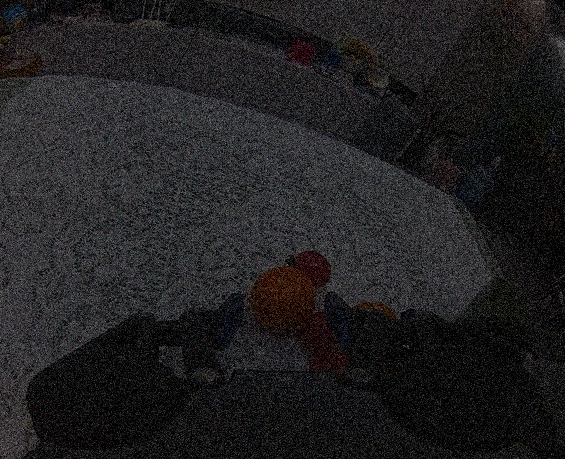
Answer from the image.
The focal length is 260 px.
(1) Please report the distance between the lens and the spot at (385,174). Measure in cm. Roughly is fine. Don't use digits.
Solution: forty-four centimetres
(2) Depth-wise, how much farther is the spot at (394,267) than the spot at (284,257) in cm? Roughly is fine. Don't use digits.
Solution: six centimetres
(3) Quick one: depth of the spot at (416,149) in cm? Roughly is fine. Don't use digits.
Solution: one hundred seventy-one centimetres
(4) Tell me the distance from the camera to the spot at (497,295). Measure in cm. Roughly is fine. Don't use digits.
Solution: twenty-four centimetres
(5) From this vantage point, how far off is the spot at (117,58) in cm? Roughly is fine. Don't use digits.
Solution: ninety-five centimetres
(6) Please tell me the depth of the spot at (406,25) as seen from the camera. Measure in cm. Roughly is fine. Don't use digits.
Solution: one hundred fourteen centimetres
